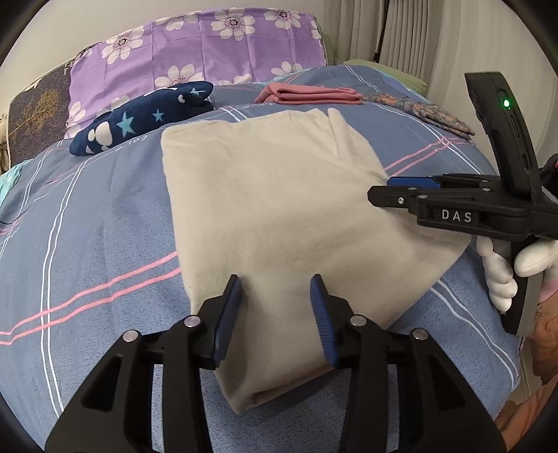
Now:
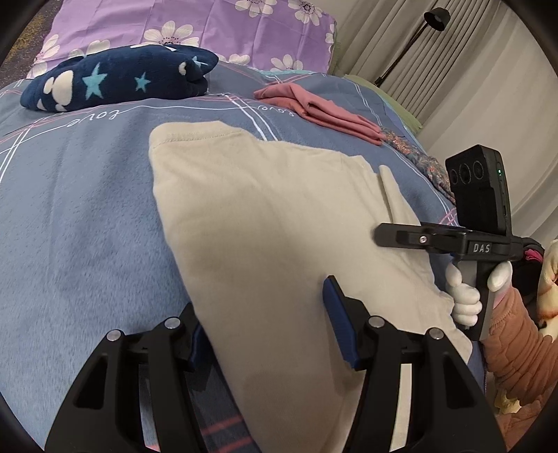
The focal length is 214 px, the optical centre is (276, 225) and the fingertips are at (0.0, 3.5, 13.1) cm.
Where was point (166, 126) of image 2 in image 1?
[167, 130]
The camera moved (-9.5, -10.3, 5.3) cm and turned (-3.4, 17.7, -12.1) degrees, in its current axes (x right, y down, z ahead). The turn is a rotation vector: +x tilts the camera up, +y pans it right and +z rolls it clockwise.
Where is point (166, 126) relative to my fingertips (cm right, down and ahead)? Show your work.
In image 1: (167, 130)
Lens distortion: too large to triangulate
Depth ~ 13.0 cm
Right of the camera ~ -8.1 cm
Down from the camera ~ -7.3 cm
From the fingertips = (right, down, depth) - fingertips = (-8.1, -7.3, 13.0) - (0.0, 3.5, 13.1) = (-8.1, -10.8, -0.1) cm
Between the fingers? no
